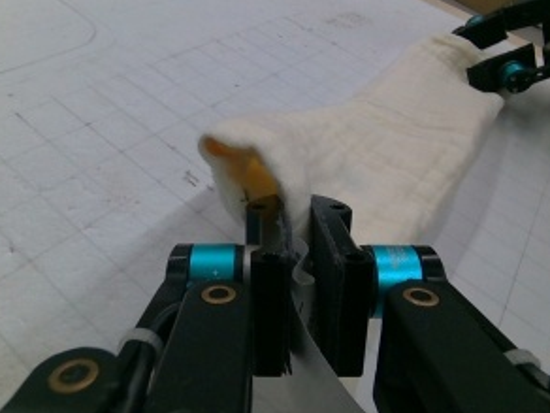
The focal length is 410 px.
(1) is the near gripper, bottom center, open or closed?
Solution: Nearly closed, small gap between jaws
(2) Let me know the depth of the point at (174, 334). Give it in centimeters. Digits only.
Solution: 6.1
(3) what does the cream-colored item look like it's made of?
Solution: It looks like soft woven fabric.
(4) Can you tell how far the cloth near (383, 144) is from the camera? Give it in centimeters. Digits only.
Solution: 21.5
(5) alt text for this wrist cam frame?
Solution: Two robot grippers handling a cream cloth
